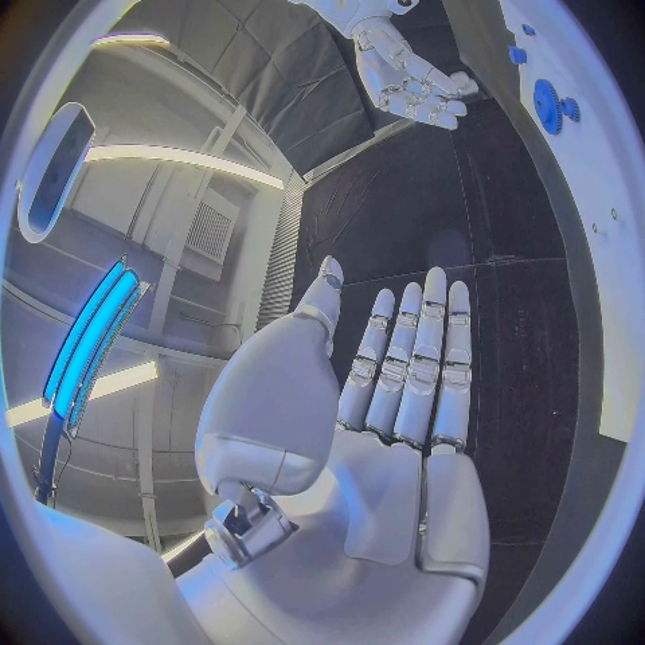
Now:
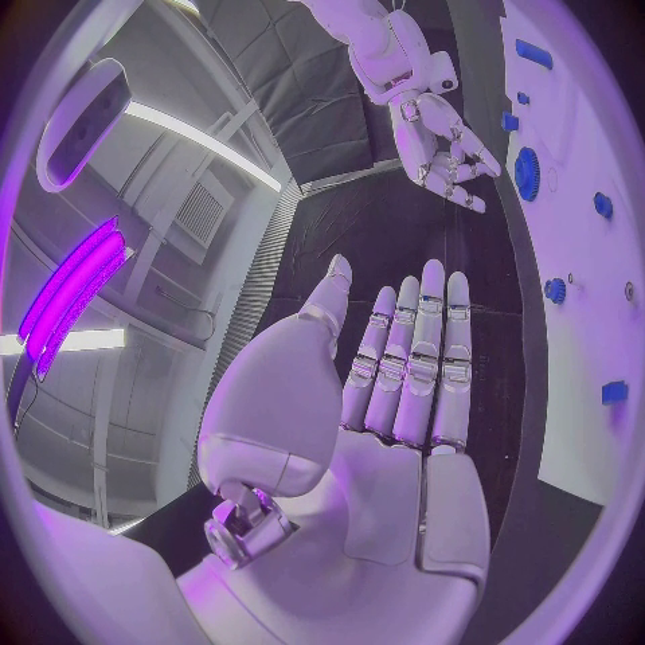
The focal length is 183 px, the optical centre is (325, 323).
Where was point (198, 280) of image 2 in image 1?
[218, 296]
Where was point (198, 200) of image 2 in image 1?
[205, 220]
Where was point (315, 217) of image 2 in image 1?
[323, 203]
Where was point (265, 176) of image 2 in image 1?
[266, 177]
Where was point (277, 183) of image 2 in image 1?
[279, 180]
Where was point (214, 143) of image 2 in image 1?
[209, 159]
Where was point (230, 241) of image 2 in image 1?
[243, 250]
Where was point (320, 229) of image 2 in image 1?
[331, 213]
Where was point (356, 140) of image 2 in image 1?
[352, 113]
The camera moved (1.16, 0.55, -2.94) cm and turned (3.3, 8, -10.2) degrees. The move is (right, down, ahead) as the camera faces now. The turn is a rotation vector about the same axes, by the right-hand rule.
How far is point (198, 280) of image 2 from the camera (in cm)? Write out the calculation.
Match in image 1: (218, 296)
Lens distortion: too large to triangulate
Depth: about 170.2 cm
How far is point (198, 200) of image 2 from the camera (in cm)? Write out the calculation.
Match in image 1: (205, 220)
Lens distortion: too large to triangulate
Depth: about 155.2 cm
